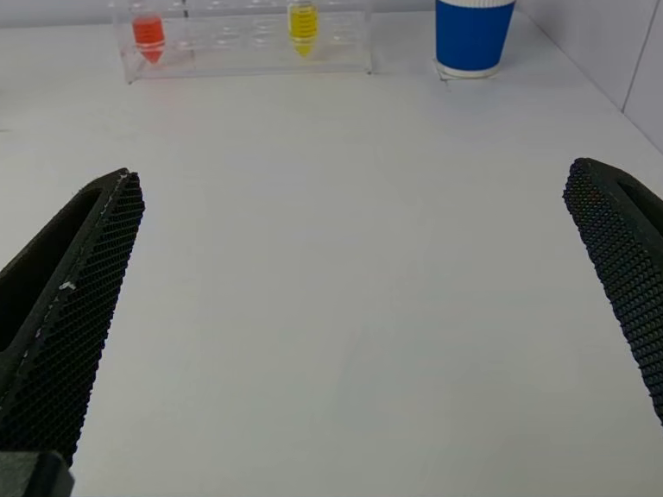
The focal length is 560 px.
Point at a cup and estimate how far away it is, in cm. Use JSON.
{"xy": [473, 0], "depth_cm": 46.7}
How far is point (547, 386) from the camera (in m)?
0.256
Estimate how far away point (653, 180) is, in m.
0.381
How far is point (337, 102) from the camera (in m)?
0.489
